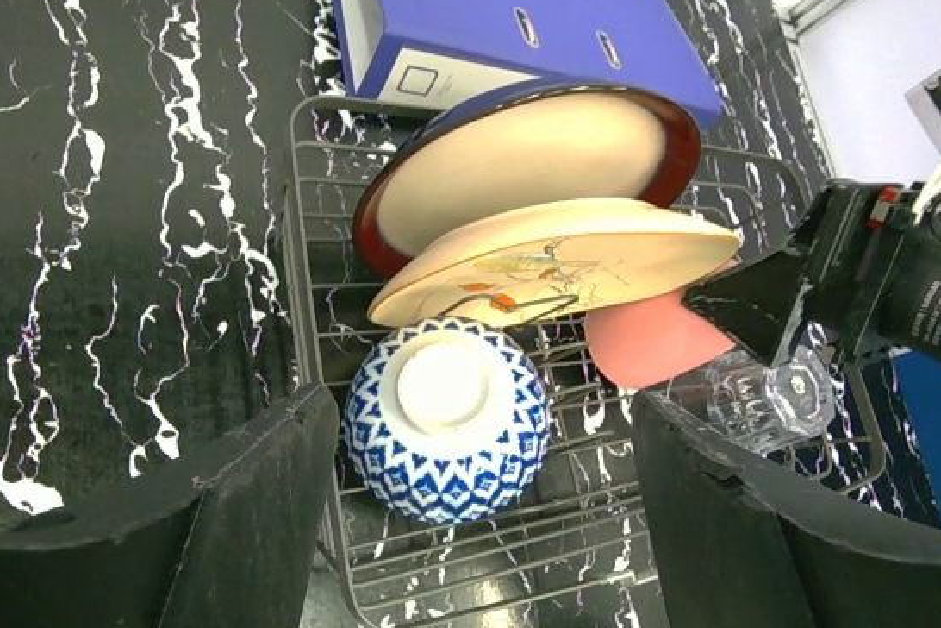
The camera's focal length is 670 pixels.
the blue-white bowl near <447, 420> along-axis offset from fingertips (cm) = 9.1
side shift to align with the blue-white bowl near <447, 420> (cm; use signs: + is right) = -2.2
